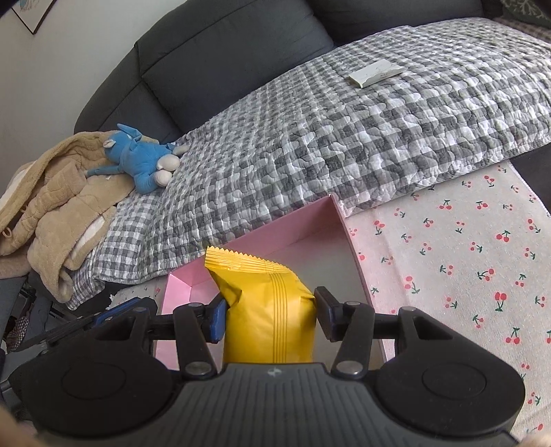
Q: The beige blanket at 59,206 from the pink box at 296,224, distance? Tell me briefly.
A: Approximately 0.868 m.
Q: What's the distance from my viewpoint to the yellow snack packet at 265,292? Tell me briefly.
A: About 0.115 m.
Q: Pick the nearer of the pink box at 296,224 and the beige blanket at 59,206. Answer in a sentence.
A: That's the pink box.
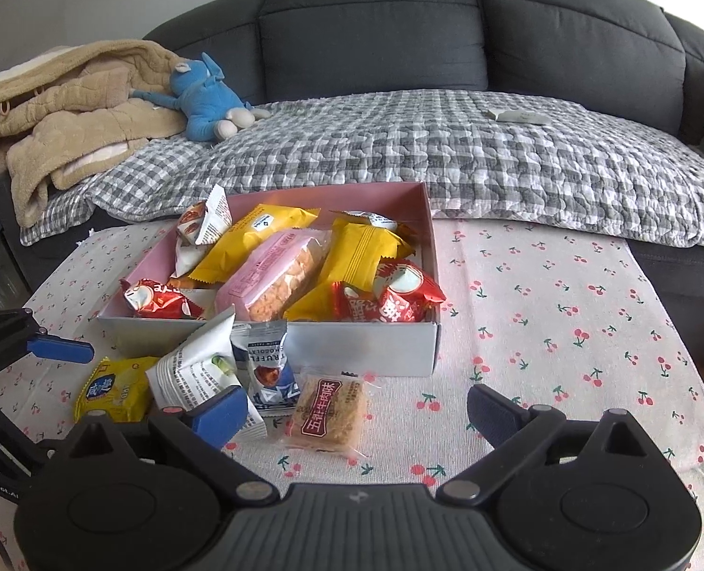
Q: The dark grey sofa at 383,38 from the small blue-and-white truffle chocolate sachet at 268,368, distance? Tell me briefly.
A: Approximately 0.818 m.
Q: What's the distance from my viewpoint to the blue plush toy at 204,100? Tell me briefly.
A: About 0.656 m.
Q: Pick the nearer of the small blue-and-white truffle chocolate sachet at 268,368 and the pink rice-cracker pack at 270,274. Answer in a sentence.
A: That's the small blue-and-white truffle chocolate sachet.
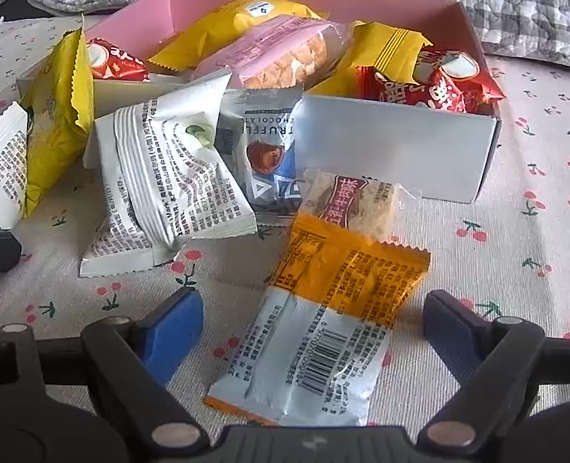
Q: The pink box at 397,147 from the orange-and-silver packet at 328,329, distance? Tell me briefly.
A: Approximately 0.093 m.
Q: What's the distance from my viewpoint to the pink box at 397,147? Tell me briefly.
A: About 0.196 m.
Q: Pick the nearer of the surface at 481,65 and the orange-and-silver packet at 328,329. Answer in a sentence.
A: That's the orange-and-silver packet at 328,329.
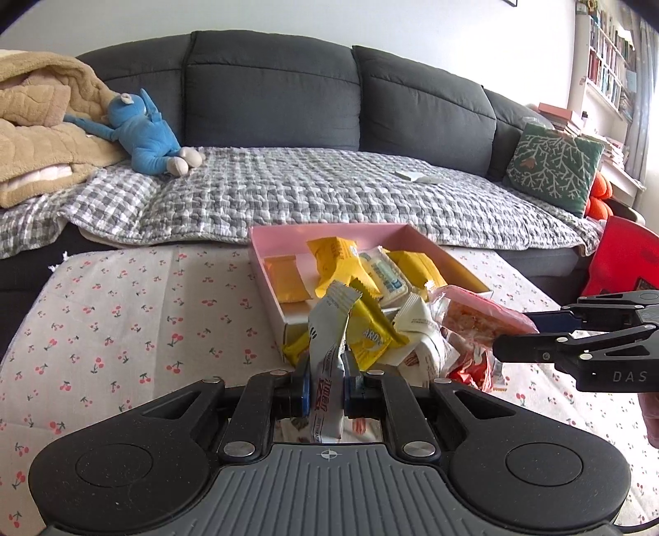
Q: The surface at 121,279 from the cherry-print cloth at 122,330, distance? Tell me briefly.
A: Approximately 0.101 m.
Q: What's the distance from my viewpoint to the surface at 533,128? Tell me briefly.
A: About 0.992 m.
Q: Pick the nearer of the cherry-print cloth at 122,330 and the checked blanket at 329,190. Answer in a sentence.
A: That's the cherry-print cloth.
